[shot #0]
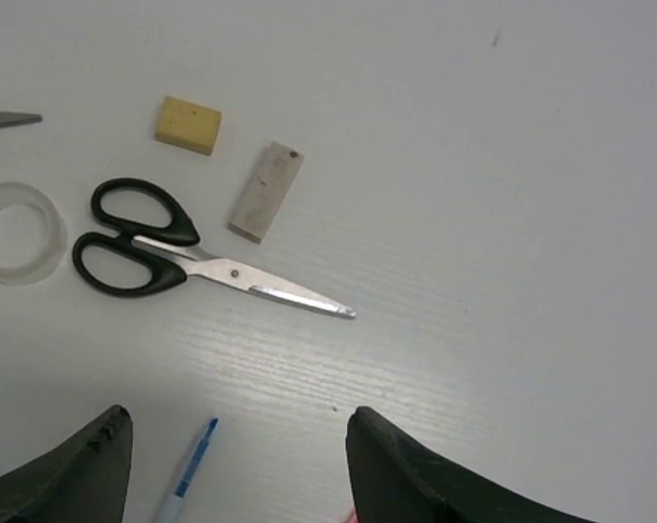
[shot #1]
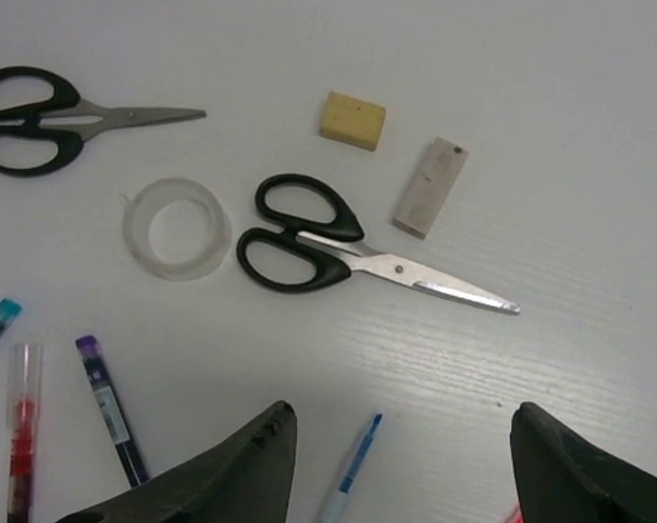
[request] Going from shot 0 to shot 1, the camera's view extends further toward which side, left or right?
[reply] left
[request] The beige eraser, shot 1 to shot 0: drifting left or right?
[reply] left
